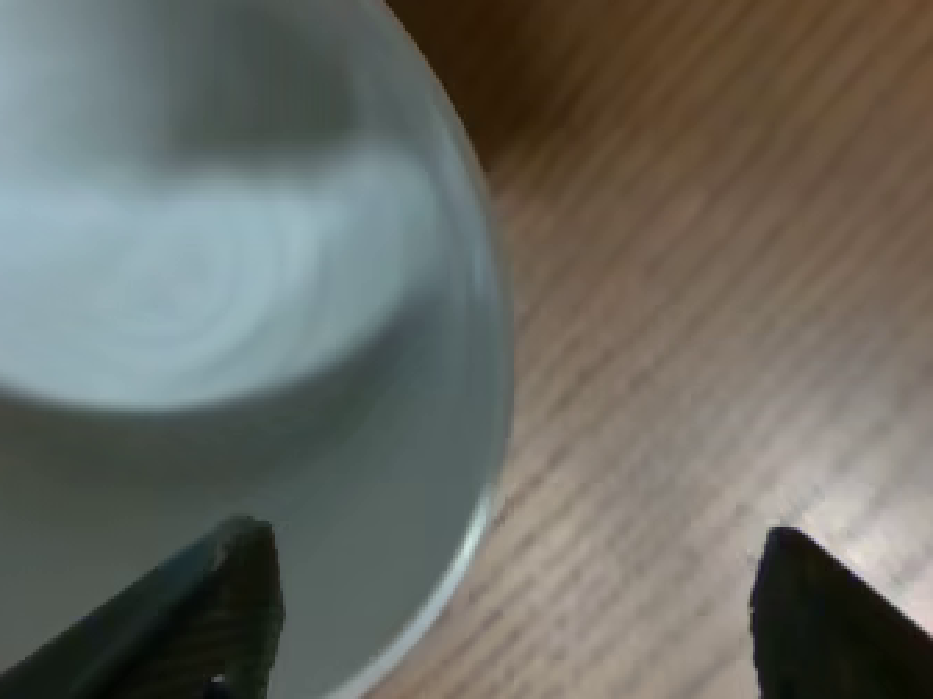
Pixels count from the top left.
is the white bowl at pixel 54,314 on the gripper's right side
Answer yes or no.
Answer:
No
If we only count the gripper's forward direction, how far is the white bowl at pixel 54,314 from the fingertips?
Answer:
5.4 centimetres or so.
